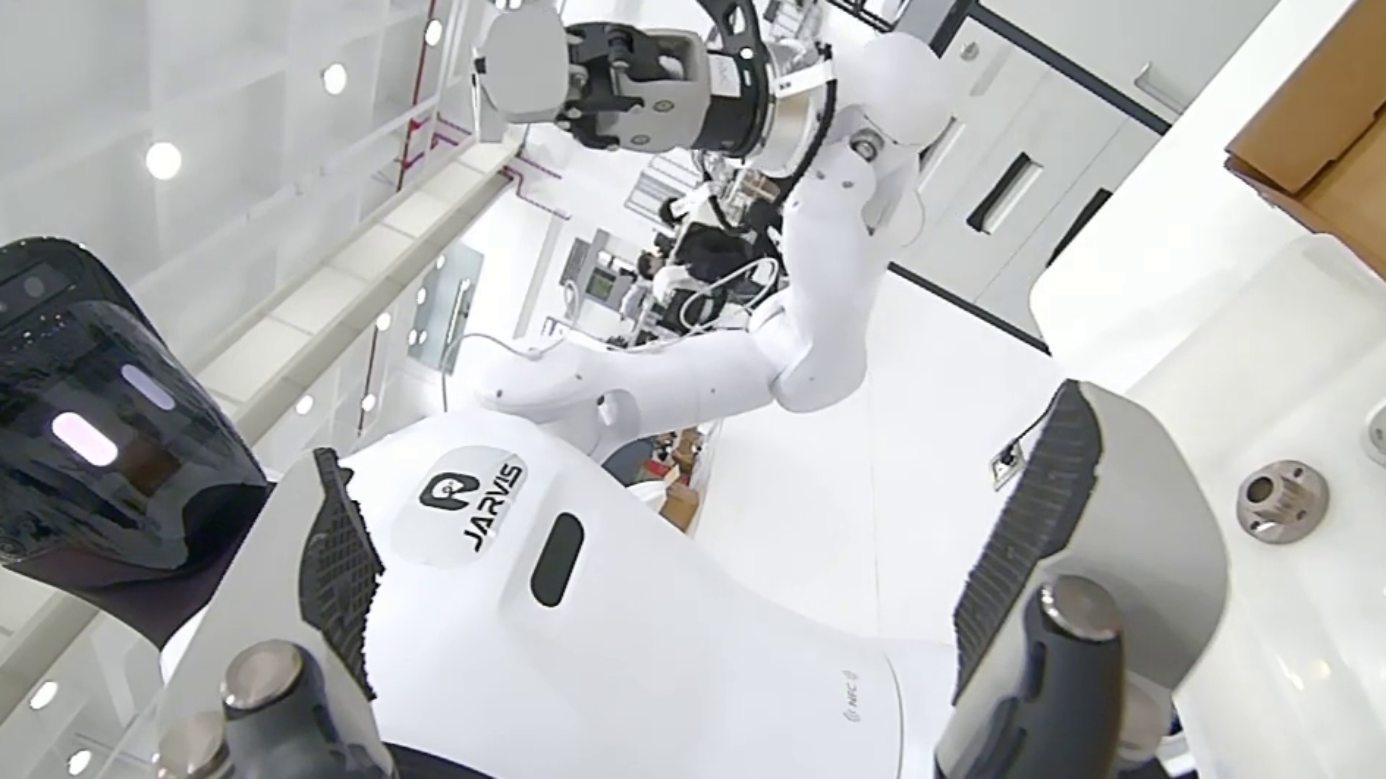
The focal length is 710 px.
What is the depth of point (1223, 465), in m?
0.495
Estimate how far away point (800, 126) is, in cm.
41.1
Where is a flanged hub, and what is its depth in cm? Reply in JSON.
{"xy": [1284, 500], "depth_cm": 41.8}
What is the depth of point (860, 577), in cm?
336.8
